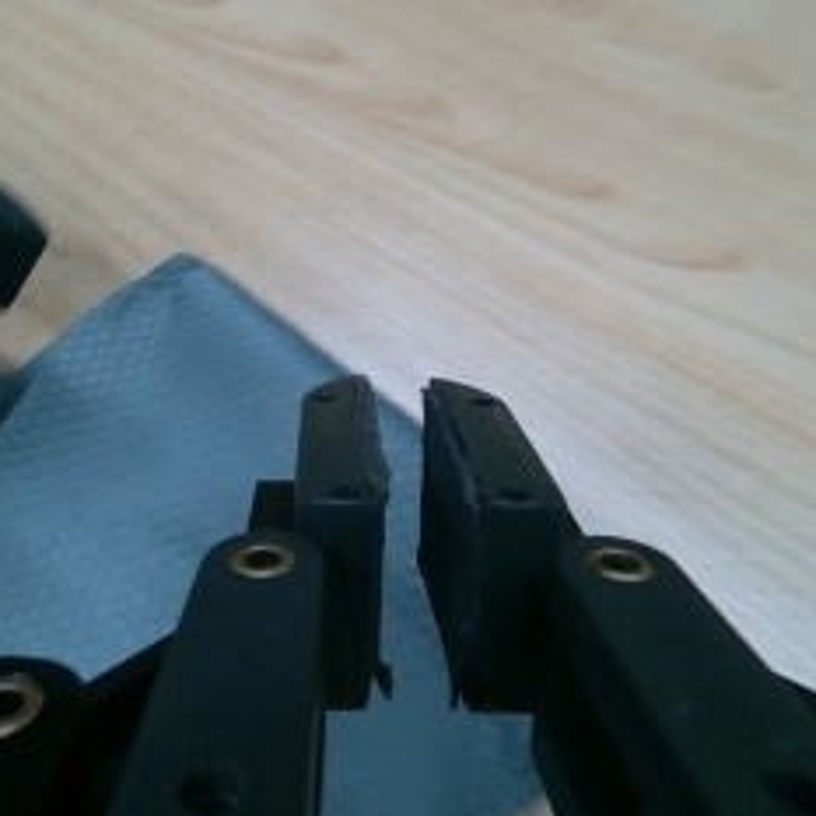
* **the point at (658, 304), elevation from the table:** 0.0 centimetres
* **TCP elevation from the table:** 3.2 centimetres
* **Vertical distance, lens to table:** 13.3 centimetres
